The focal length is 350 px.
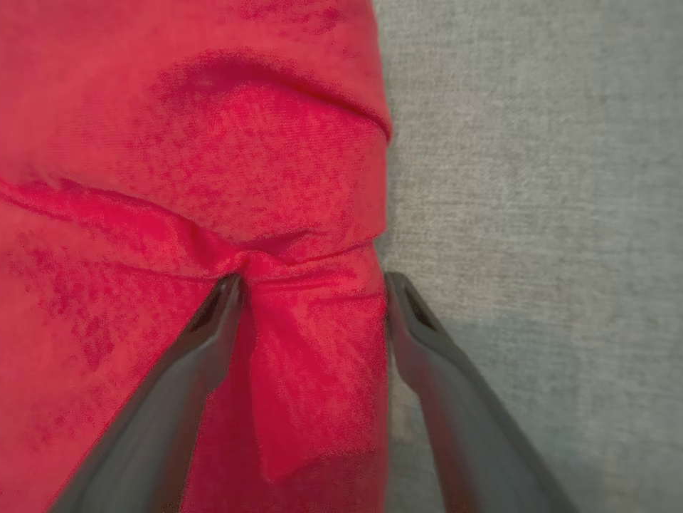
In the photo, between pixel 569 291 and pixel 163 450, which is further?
pixel 569 291

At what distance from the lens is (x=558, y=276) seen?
0.094m

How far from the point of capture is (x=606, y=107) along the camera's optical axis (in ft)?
0.333

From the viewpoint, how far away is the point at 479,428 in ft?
0.212

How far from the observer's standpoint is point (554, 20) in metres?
0.110

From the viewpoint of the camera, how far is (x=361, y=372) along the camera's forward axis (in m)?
0.091

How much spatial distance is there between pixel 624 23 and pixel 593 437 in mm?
114

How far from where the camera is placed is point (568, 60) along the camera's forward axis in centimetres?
10.6

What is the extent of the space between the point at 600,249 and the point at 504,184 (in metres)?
0.028

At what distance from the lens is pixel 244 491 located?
0.306ft

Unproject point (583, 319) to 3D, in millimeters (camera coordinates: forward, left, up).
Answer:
(91, -58, -15)

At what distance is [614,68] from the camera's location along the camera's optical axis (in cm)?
10.4

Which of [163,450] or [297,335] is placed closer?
[163,450]

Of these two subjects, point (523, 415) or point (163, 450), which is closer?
point (163, 450)

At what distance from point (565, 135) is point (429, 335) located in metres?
0.067

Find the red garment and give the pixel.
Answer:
[126,179]

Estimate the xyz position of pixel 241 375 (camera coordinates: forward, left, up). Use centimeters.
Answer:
(9.9, 2.9, -3.4)

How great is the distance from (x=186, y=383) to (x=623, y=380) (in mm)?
99
